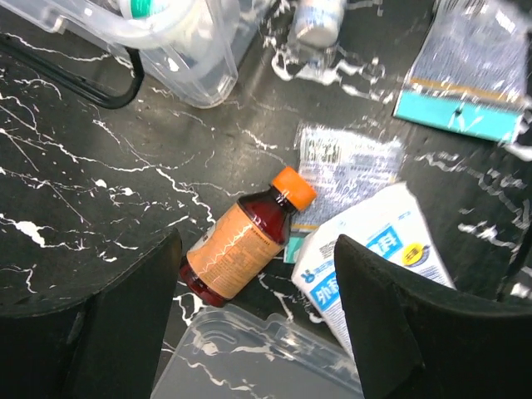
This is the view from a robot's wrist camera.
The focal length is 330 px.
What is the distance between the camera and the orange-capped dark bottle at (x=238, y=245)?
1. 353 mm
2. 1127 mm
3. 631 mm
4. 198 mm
4
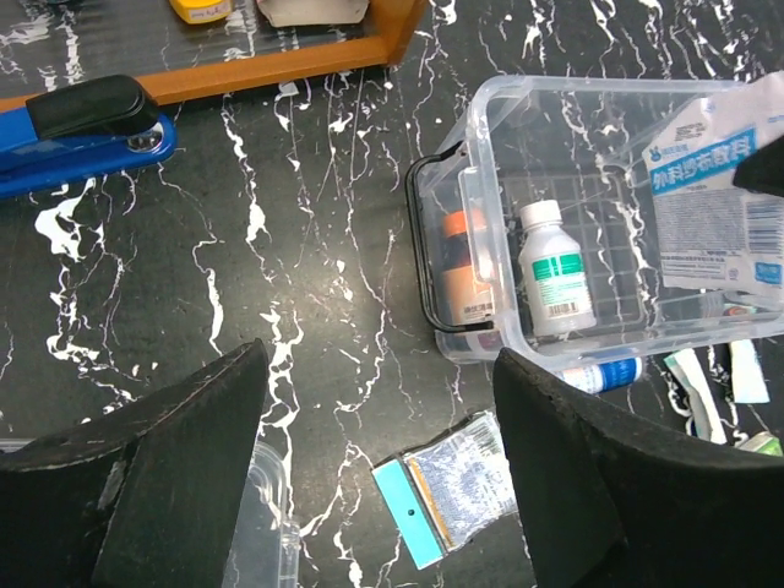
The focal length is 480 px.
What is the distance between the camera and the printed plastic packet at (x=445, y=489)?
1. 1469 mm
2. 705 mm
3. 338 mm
3
